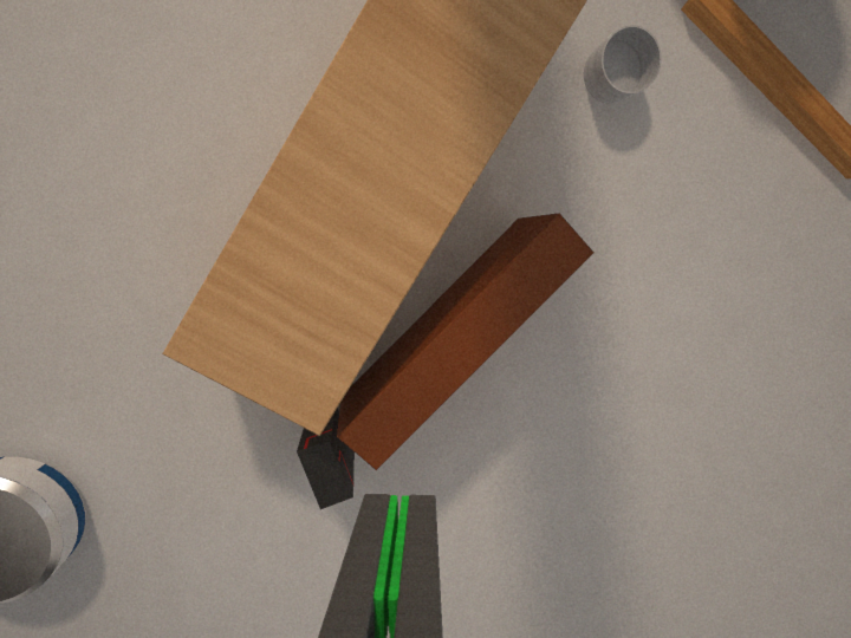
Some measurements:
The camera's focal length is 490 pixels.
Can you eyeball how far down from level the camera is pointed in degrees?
78°
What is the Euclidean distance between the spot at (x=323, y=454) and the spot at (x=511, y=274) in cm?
14.7 cm
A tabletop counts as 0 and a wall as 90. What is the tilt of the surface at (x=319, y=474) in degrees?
0°
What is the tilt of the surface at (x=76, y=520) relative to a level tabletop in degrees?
90°
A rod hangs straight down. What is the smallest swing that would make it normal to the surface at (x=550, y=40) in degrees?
0°
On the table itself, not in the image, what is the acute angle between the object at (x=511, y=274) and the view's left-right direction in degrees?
45°
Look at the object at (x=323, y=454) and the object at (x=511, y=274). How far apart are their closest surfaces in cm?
0.6 cm
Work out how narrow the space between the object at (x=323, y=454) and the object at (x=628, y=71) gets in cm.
27.2 cm
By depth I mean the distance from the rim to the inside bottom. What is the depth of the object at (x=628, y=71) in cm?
2.1 cm
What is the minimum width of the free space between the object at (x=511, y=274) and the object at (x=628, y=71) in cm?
9.4 cm
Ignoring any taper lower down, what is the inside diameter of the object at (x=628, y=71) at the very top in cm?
3.7 cm
